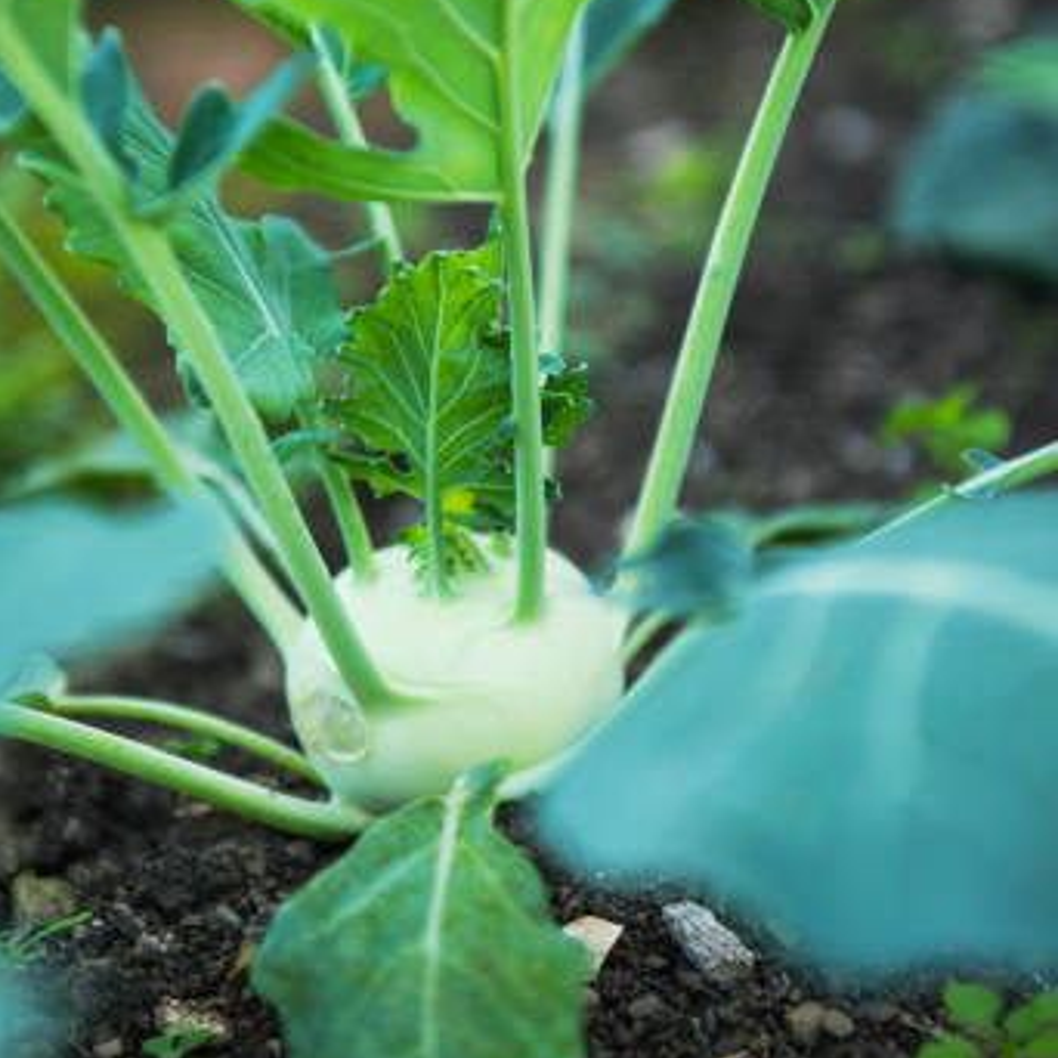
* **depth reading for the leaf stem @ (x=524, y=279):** 0.514 m
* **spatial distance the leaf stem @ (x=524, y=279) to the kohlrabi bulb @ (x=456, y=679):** 0.097 m
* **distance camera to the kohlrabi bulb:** 0.544 m
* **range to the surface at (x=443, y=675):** 0.545 m
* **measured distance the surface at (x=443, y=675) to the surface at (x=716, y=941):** 0.090 m
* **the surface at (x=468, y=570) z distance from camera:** 0.571 m
